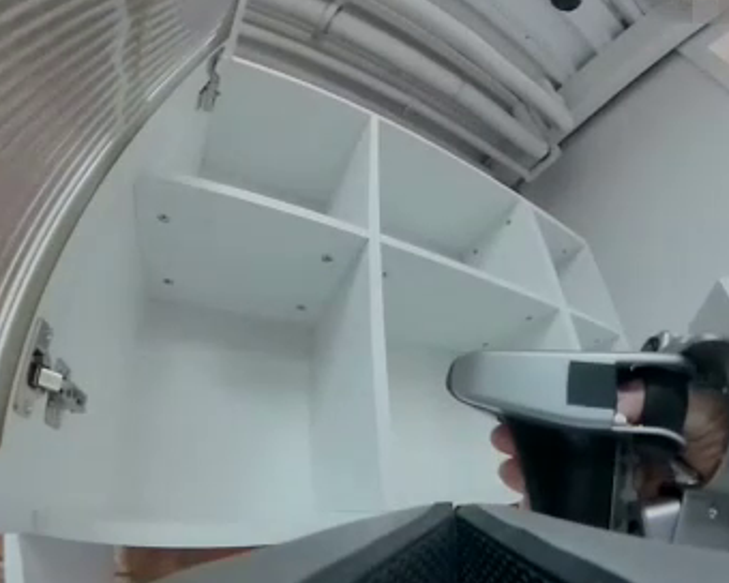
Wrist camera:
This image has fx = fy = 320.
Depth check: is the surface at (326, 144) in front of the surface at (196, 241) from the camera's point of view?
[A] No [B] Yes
A
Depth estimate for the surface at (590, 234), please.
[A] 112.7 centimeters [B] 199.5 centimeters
A
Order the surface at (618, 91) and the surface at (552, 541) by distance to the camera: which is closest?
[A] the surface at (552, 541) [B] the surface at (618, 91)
A
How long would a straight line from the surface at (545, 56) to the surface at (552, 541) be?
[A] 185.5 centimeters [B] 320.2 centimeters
A
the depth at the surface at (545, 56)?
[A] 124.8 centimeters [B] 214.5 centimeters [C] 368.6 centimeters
A
